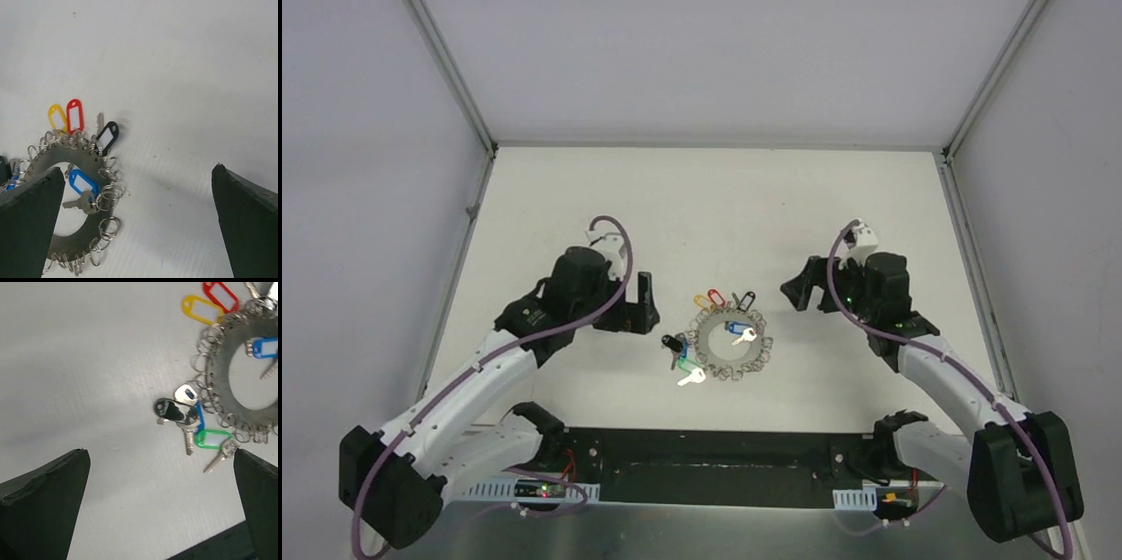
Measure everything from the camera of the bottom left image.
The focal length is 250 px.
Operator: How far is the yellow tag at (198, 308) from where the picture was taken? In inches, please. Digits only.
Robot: 11
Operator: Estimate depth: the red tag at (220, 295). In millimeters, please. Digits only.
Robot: 274
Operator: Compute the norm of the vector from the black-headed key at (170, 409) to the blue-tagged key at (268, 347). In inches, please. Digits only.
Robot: 6
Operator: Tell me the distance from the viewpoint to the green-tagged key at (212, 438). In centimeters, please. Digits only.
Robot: 29
